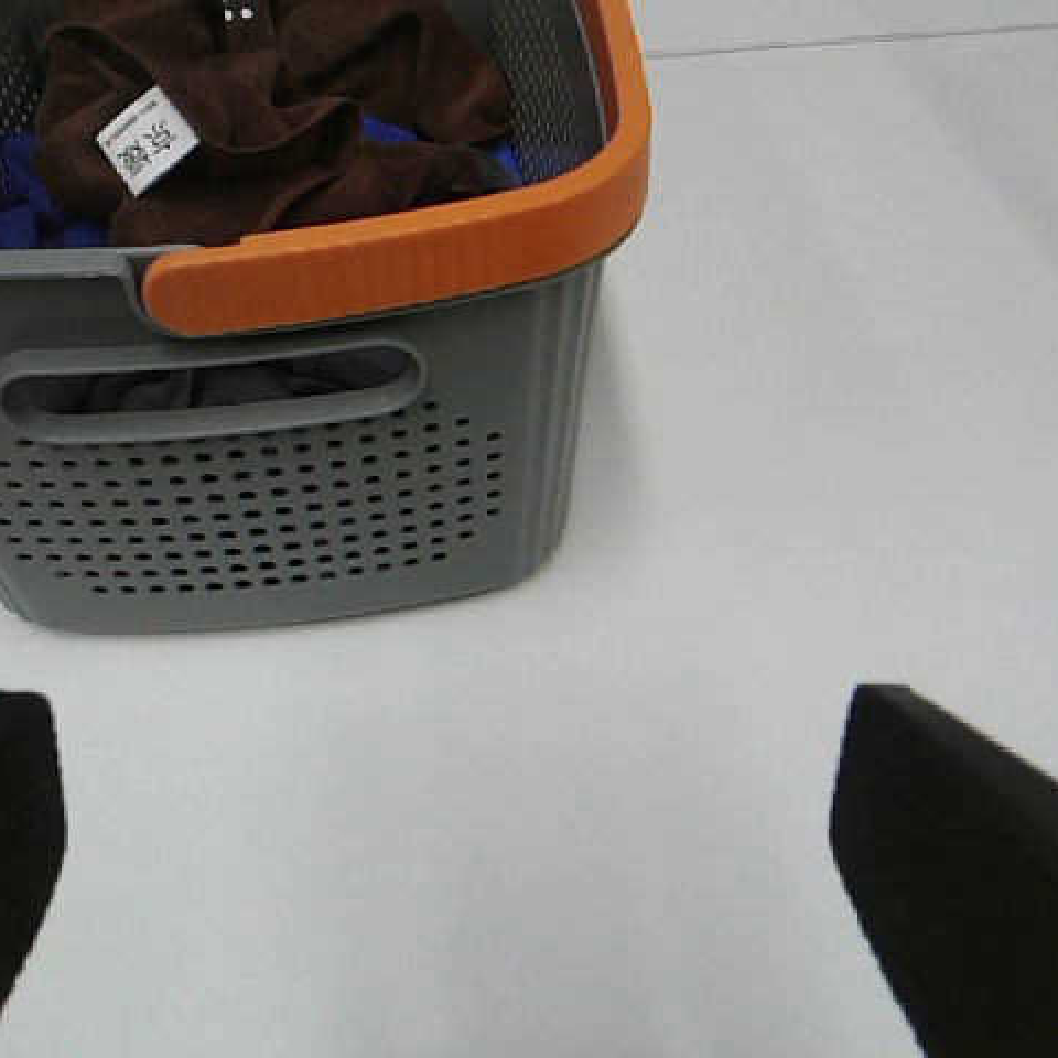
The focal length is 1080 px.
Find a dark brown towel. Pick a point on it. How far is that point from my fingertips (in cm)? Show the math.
Where the fingertips would meet: pixel (447, 766), depth ≈ 12.1 cm
Dark brown towel: pixel (287, 111), depth ≈ 43.7 cm
Forward = object depth − fingertip depth = 43.7 − 12.1 = 31.6 cm
Right of the fingertips ≈ -6.4 cm
Down from the fingertips ≈ -18.0 cm
Straight-line distance = √(forward² + right² + down²) = √(31.6² + (-6.4)² + (-18.0)²) = 36.9 cm
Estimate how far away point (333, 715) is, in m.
0.404
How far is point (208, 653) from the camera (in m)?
0.422
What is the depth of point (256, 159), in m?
0.404
